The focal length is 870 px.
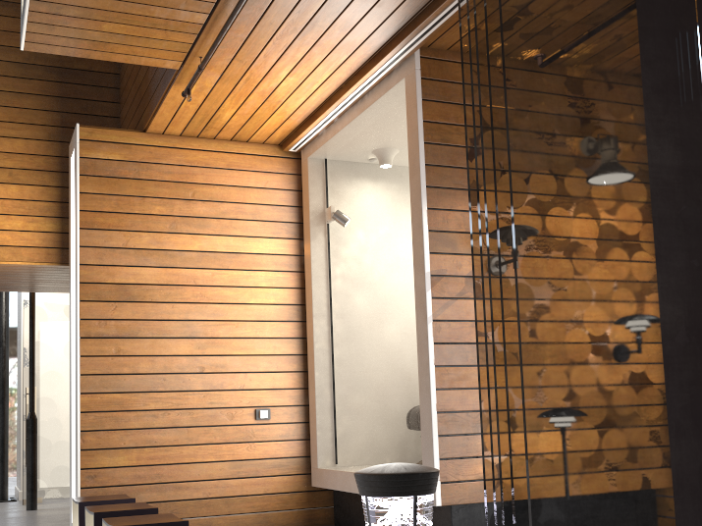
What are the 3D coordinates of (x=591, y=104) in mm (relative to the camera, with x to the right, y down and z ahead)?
(717, -471, 2634)

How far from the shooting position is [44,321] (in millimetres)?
10086

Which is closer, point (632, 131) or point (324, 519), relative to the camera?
point (632, 131)

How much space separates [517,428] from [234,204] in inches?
187

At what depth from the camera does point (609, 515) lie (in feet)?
7.89

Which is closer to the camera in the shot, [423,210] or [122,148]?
[423,210]

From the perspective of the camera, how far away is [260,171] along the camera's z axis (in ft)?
23.1

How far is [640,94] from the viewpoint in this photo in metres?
2.72

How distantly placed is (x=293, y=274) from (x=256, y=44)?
7.26 ft

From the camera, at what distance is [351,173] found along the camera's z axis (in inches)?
281

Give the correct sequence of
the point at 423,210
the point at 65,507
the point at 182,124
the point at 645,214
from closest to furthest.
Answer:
the point at 645,214, the point at 423,210, the point at 182,124, the point at 65,507

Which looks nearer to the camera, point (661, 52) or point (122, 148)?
point (661, 52)

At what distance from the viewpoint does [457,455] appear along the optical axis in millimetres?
4980

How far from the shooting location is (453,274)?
5.18 m

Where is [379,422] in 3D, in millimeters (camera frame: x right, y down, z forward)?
(226, 1269, 6849)

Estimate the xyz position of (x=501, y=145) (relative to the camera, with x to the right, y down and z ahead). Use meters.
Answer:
(0.44, -0.34, 2.57)

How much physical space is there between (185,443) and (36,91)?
340 centimetres

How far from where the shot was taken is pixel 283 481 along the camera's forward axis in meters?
6.64

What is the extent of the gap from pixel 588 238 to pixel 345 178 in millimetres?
4668

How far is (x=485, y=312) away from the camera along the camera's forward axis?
2.57 meters

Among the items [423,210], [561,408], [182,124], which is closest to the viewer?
[561,408]

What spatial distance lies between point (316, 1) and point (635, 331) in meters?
2.91

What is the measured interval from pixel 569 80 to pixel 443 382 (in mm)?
2711
